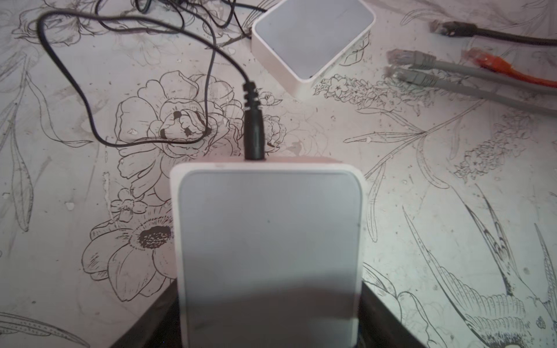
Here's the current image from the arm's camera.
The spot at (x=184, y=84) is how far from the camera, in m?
approx. 0.172 m

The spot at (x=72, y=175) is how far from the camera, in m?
approx. 0.149 m

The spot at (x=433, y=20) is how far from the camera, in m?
approx. 0.215 m

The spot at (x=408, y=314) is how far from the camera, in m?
approx. 0.153 m

